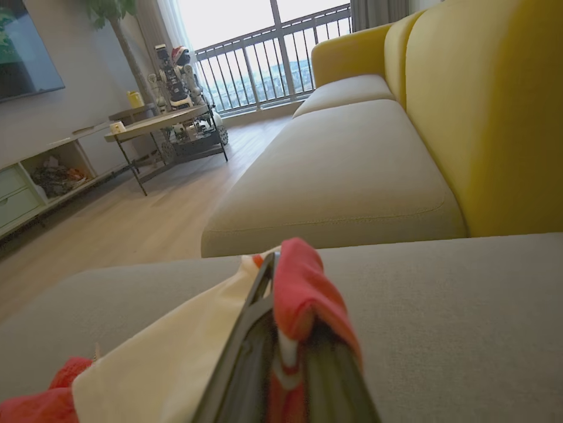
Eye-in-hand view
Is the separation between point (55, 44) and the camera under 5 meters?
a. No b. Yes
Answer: b
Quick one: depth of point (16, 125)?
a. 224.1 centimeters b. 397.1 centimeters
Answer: a
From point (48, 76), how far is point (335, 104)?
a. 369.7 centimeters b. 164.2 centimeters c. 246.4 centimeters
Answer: c
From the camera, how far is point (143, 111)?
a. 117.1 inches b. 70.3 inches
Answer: a
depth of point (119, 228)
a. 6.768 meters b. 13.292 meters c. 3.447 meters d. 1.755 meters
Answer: d
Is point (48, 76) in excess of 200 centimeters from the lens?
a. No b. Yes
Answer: b
